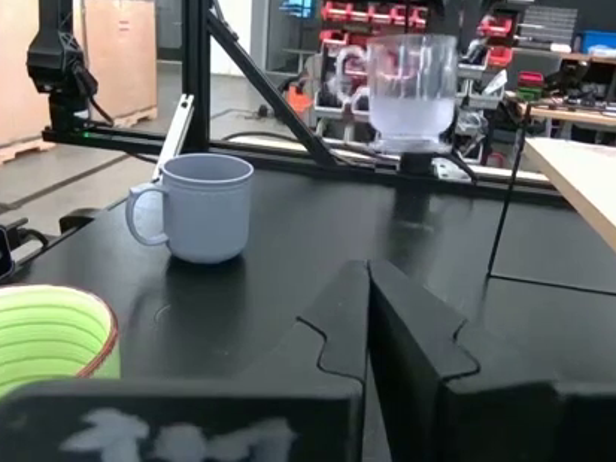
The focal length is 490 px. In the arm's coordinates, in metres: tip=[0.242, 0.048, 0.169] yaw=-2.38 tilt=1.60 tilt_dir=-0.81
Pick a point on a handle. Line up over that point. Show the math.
Handle: pixel (146, 188)
Spot straight below the gripper: below the picture
Error right in the picture ≈ -0.163 m
Error up in the picture ≈ 0.335 m
Picture right, in the arm's axes = (cos(yaw), sin(yaw)) = (cos(-2.38), sin(-2.38)) = (-0.724, -0.690)
Picture up, in the arm's axes = (-sin(yaw), cos(yaw)) = (0.690, -0.724)
Move = error right × picture right + error up × picture up = -0.163 × (-0.724, -0.690) + 0.335 × (0.690, -0.724) = (0.349, -0.130) m
New position = tip + move = (0.242, 0.048) + (0.349, -0.130) = (0.591, -0.082) m
Distance to move = √(0.349² + (-0.130)²) = 0.372 m
Lined up already (within 0.02 m)? 0.372 ≥ 0.02, so no
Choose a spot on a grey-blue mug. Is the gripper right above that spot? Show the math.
Grey-blue mug: pixel (203, 187)
Spot straight below the gripper: below the picture
Error right in the picture ≈ -0.106 m
Error up in the picture ≈ 0.314 m
Picture right, in the arm's axes = (cos(yaw), sin(yaw)) = (cos(-2.38), sin(-2.38)) = (-0.724, -0.690)
Picture up, in the arm's axes = (-sin(yaw), cos(yaw)) = (0.690, -0.724)
Move = error right × picture right + error up × picture up = -0.106 × (-0.724, -0.690) + 0.314 × (0.690, -0.724) = (0.293, -0.154) m
New position = tip + move = (0.242, 0.048) + (0.293, -0.154) = (0.535, -0.106) m
Distance to move = √(0.293² + (-0.154)²) = 0.331 m
Lined up (within 0.02 m)? 0.331 ≥ 0.02, so no
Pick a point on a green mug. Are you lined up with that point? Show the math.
Green mug: pixel (5, 337)
Spot straight below the gripper: below the picture
Error right in the picture ≈ -0.149 m
Error up in the picture ≈ 0.092 m
Picture right, in the arm's axes = (cos(yaw), sin(yaw)) = (cos(-2.38), sin(-2.38)) = (-0.724, -0.690)
Picture up, in the arm's axes = (-sin(yaw), cos(yaw)) = (0.690, -0.724)
Move = error right × picture right + error up × picture up = -0.149 × (-0.724, -0.690) + 0.092 × (0.690, -0.724) = (0.171, 0.036) m
New position = tip + move = (0.242, 0.048) + (0.171, 0.036) = (0.413, 0.084) m
Distance to move = √(0.171² + 0.036²) = 0.175 m
Lined up (within 0.02 m)? 0.175 ≥ 0.02, so no
